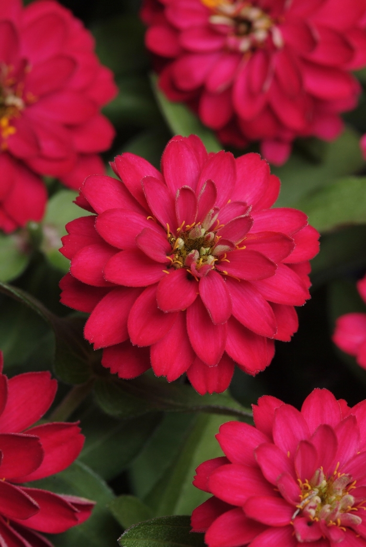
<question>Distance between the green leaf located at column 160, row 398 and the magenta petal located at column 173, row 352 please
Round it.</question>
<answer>Approximately 3 centimetres</answer>
